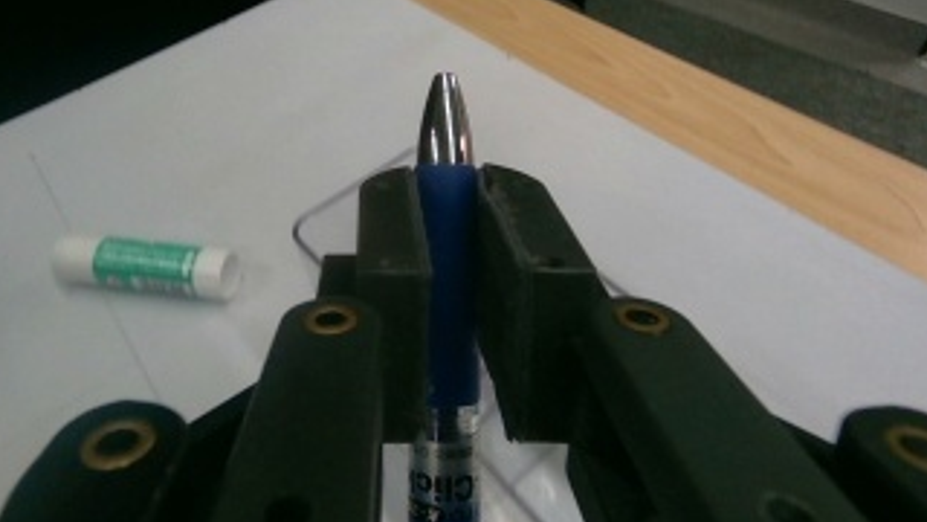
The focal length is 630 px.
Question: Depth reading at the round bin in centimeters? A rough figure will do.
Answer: I can't find the round bin in this picture.

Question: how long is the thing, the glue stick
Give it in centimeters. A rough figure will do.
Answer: 10 cm.

